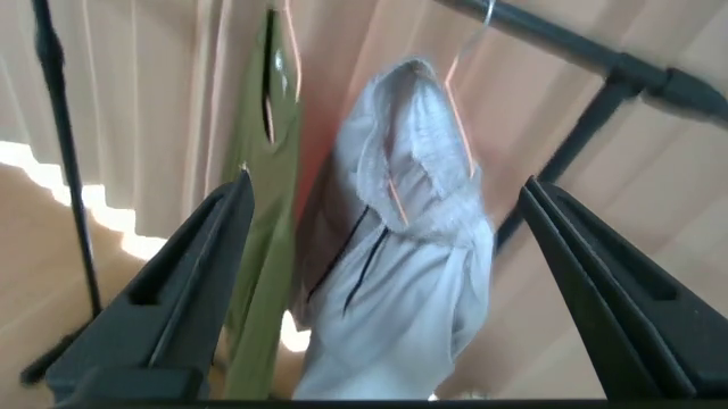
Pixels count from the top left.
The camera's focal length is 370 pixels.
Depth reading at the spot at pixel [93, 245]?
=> 1.119 m from the camera.
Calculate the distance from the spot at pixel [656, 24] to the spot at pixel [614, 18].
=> About 0.064 m apart.
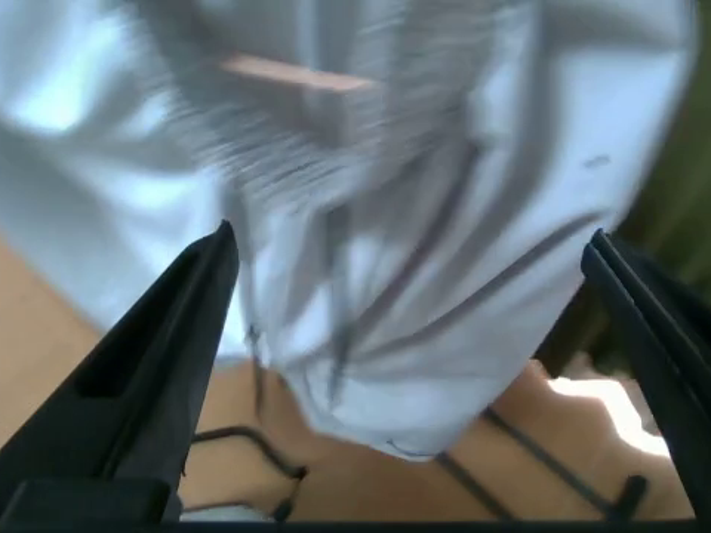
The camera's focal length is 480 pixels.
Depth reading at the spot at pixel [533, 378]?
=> 1.135 m from the camera.
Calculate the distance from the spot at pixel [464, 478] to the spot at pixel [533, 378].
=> About 0.296 m apart.
